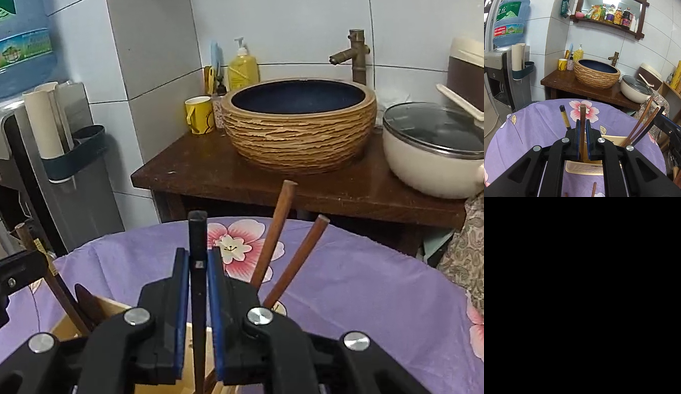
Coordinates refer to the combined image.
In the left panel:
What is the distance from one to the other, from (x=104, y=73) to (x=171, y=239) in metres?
0.50

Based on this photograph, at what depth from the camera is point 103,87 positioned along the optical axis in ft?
2.42

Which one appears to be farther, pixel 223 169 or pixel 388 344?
pixel 223 169

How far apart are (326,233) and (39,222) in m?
0.70

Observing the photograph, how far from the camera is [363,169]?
66.9cm

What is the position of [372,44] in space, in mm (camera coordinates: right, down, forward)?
(409, -442, 801)

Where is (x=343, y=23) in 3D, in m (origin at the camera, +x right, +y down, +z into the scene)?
(0.320, -0.507, 0.799)

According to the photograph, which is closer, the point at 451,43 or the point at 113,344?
the point at 113,344

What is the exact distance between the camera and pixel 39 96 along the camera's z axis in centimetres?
54.9

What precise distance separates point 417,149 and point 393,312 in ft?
0.97

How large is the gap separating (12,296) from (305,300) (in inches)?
18.23

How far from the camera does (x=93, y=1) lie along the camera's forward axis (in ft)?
1.98

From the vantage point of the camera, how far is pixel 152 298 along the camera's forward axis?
88 mm

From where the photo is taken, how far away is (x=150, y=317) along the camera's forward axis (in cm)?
7.5

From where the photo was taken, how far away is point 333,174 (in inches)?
26.24

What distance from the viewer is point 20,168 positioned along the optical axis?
24.20 inches

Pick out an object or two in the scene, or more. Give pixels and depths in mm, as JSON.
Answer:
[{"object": "wooden counter", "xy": [196, 173], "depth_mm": 745}, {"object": "black chopstick", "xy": [198, 239], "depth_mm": 123}, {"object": "cream pan", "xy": [440, 153], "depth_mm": 463}, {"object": "woven basin", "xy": [300, 125], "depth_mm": 582}]

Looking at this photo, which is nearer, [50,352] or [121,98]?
[50,352]
